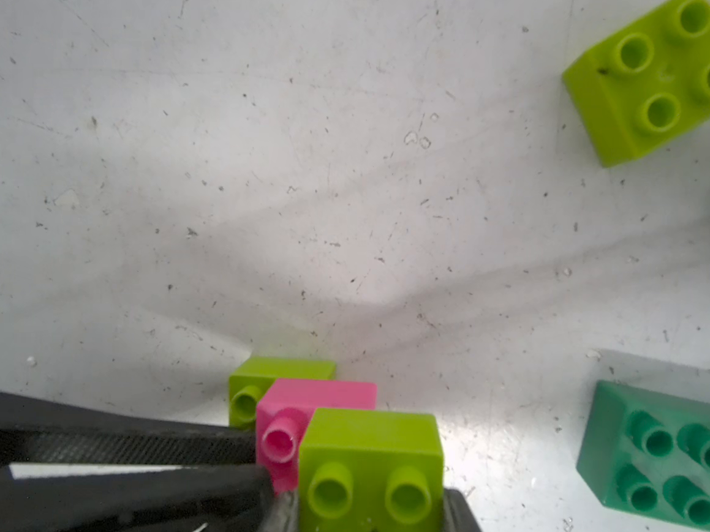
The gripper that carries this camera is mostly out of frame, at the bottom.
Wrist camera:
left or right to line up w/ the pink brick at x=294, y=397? Left
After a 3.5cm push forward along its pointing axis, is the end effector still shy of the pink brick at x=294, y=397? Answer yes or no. No
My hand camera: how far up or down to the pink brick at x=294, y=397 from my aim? Up: 1.0cm
